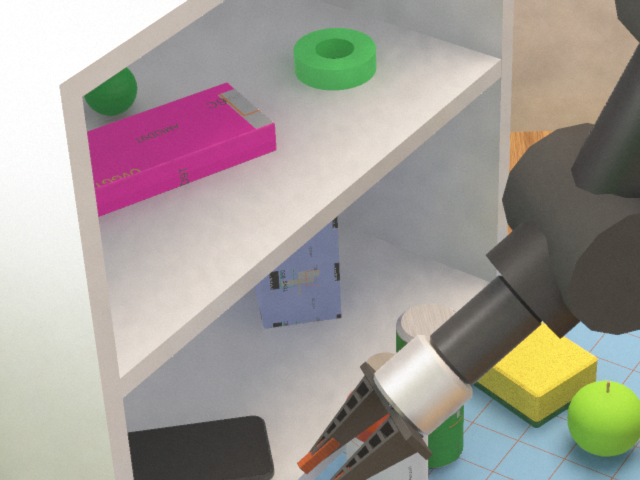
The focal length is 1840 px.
The image puts the ball at (113, 94) at a depth of 1.43m.
The image puts the phone at (203, 451) at a depth of 1.47m.
The box at (175, 145) appears at a camera distance of 1.37m.
Looking at the spot at (561, 300) and the spot at (370, 353), the camera sits closer to the spot at (561, 300).
From the ball at (113, 94) to the box at (175, 145) it is 0.09m.
